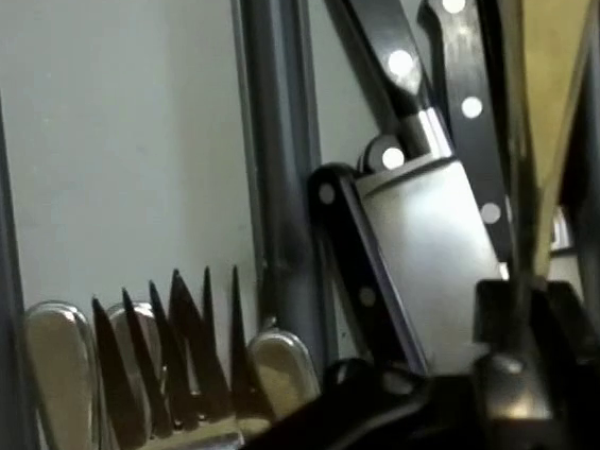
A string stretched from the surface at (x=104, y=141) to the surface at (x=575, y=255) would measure 0.18 m.
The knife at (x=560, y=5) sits 0.15 m from the camera.
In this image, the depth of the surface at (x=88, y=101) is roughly 0.29 m.
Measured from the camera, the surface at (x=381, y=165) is 0.28 m away.
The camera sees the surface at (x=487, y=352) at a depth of 0.13 m.
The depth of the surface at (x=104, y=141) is 0.29 m.
